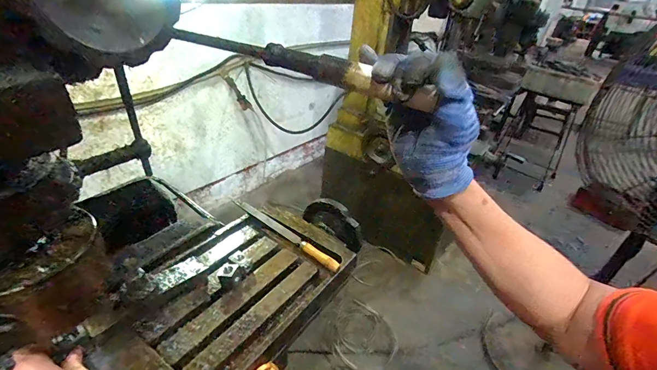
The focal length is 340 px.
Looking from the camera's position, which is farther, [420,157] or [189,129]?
[189,129]

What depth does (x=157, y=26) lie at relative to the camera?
0.828 ft

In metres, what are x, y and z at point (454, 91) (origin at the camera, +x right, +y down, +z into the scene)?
(0.090, -0.067, 0.238)

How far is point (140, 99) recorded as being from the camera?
1.48 metres

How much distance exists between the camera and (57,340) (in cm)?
38.0

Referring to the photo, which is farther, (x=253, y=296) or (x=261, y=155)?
(x=261, y=155)

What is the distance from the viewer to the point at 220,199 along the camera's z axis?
2071 millimetres

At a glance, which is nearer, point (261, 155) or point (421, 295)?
point (421, 295)

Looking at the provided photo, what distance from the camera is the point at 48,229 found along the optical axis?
0.33m

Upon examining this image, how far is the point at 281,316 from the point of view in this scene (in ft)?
1.70

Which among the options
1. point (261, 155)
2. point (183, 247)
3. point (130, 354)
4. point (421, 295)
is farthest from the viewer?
point (261, 155)

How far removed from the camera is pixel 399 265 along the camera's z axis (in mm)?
1809

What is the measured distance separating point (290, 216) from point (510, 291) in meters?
0.45

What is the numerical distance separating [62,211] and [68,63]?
0.18m

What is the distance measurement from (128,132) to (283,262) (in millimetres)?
1229

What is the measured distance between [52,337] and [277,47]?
0.40 meters

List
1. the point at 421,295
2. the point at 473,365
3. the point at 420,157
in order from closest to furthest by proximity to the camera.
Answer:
the point at 420,157 < the point at 473,365 < the point at 421,295

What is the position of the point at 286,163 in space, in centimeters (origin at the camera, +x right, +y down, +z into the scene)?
(-31.7, -16.4, 254.4)

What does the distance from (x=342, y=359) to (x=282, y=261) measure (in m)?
0.97

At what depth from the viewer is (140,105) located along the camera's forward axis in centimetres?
148.8

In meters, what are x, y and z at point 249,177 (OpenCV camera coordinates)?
(-0.522, -0.052, 2.217)

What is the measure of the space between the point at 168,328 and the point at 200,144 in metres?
1.54

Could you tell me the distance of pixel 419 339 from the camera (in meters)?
1.48
